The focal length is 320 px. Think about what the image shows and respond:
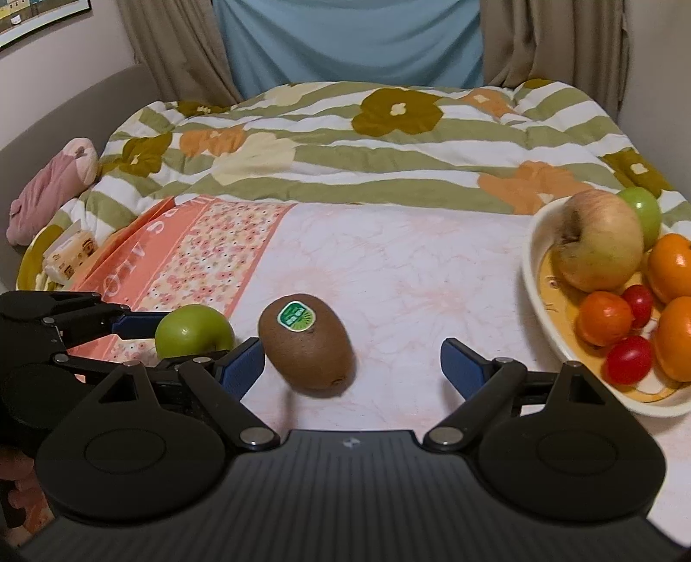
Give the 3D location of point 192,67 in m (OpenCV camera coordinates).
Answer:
(-0.726, -0.918, 1.154)

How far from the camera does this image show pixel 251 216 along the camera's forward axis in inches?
12.70

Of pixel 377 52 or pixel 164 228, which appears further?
pixel 377 52

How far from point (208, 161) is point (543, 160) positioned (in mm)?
888

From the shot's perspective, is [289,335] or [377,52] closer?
[289,335]

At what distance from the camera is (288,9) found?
1065 mm

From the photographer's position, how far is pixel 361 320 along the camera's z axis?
217mm

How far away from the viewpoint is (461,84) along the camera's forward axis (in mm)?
1208

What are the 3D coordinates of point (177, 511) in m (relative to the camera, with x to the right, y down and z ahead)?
(-0.027, 0.038, 0.033)

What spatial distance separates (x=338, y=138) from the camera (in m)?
0.808

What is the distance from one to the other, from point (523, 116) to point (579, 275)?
868 millimetres

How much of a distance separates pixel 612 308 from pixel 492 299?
0.287 ft

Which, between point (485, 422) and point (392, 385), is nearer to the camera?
point (485, 422)

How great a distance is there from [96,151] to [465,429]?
1.382 meters

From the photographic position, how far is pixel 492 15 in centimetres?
80.5

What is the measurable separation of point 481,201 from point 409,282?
15.94 inches

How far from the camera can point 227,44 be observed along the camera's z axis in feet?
3.942

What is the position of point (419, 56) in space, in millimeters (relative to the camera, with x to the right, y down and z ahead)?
(302, -901, 1155)

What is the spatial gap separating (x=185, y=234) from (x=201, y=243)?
32 millimetres

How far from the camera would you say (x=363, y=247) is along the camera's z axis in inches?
10.48

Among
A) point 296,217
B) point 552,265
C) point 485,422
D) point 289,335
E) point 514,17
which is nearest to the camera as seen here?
point 485,422

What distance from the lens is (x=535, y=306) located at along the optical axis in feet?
0.537

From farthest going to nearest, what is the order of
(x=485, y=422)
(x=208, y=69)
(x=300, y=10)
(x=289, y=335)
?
(x=208, y=69), (x=300, y=10), (x=289, y=335), (x=485, y=422)
